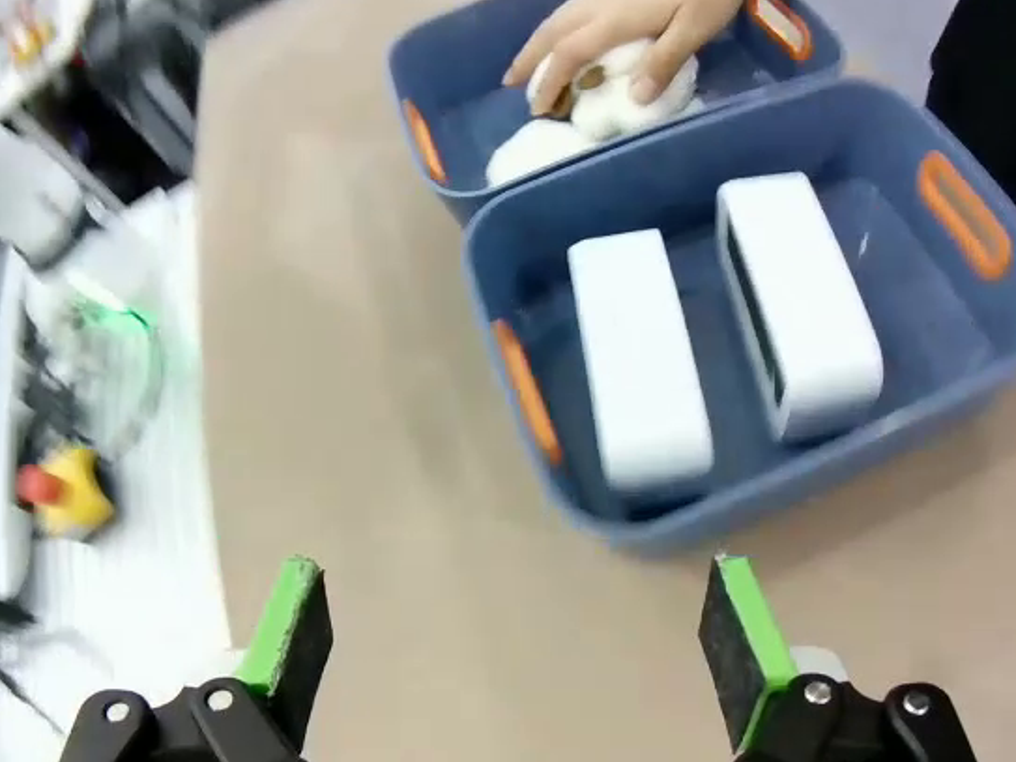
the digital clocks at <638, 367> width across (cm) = 5.0
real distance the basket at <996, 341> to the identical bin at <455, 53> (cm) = 42.4
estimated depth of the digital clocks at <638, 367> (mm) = 300
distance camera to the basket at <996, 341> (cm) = 31.2
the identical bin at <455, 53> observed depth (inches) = 18.5
